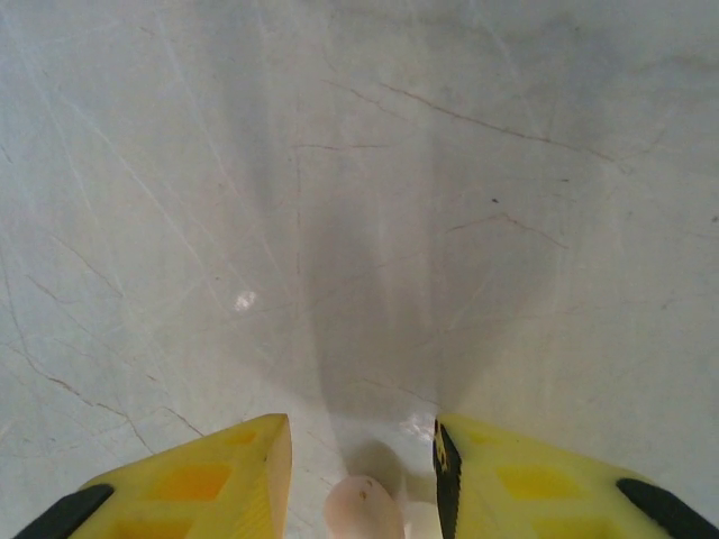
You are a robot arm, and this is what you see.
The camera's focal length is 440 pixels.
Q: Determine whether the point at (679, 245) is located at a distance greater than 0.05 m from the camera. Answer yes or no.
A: Yes
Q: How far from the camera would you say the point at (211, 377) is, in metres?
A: Approx. 0.111 m
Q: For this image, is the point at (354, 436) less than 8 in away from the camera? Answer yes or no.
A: Yes
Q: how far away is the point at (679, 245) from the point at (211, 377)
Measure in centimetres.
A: Approx. 10.3 cm
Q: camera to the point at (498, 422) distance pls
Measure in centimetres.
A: Approx. 9.1 cm
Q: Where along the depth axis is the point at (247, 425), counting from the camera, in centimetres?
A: Approx. 8.4 cm
